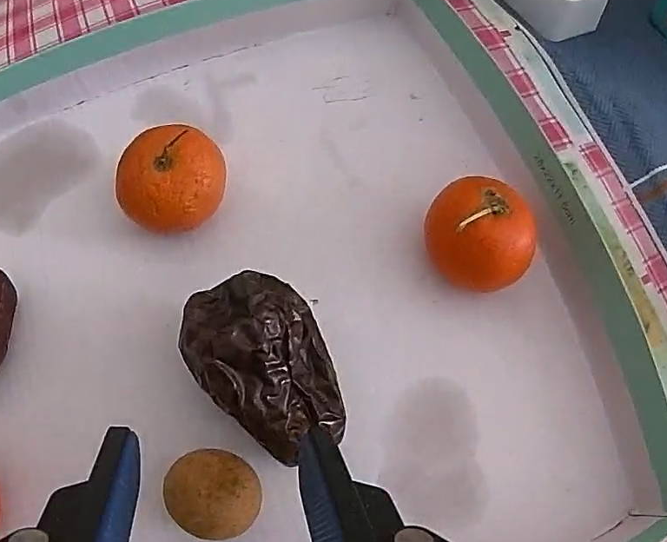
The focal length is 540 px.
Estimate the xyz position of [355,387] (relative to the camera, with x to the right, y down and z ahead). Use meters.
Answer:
(0.007, 0.035, 0.161)

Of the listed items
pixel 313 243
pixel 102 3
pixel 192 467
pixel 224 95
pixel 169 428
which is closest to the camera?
pixel 192 467

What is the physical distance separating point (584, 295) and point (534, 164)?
0.05 metres

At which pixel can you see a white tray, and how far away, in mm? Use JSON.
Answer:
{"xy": [391, 126], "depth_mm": 199}

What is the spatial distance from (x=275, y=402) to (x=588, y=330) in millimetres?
111

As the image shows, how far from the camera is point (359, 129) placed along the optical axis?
7.76 inches

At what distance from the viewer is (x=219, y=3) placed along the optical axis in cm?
19.1

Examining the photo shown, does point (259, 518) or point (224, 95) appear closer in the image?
point (259, 518)

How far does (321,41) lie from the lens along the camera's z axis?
21.4 cm

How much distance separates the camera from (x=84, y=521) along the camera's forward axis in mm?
75

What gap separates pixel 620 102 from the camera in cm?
22.1

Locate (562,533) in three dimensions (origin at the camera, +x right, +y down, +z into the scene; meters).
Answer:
(0.080, 0.082, 0.149)

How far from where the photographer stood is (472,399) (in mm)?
163

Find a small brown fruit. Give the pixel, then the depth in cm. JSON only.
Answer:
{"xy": [213, 494], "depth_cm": 12.7}

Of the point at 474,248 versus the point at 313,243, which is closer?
the point at 474,248

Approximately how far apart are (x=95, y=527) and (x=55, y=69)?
0.589ft

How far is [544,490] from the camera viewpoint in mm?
154

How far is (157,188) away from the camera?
154 millimetres

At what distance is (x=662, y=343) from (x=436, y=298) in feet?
0.32
